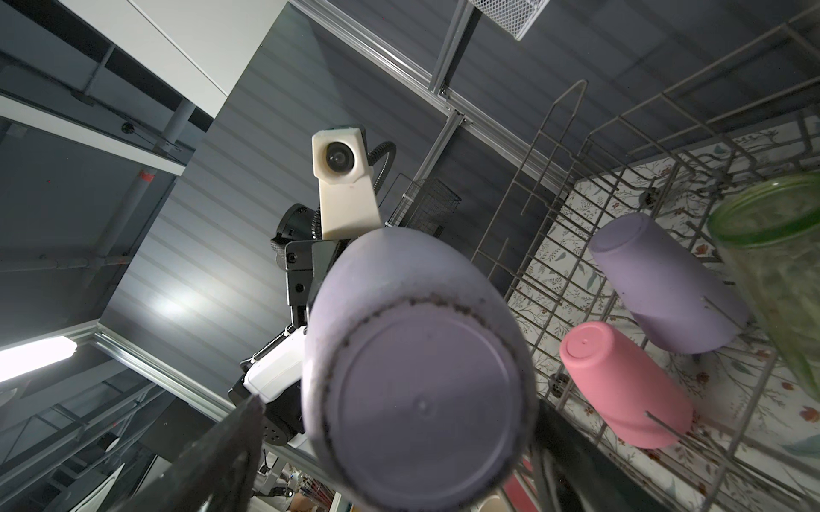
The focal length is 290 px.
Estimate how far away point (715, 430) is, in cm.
28.3
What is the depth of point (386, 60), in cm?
78.8
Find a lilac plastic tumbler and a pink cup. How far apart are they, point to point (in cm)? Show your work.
Lilac plastic tumbler: pixel (659, 278), depth ≈ 27.4 cm
Pink cup: pixel (625, 385), depth ≈ 26.9 cm
Offset in the image plane ≈ 10.0 cm
Depth offset = 27.4 − 26.9 = 0.5 cm
Total distance = √(offset in the image plane² + depth offset²) = √(10.0² + 0.5²) = 10.0 cm
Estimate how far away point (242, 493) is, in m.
0.078
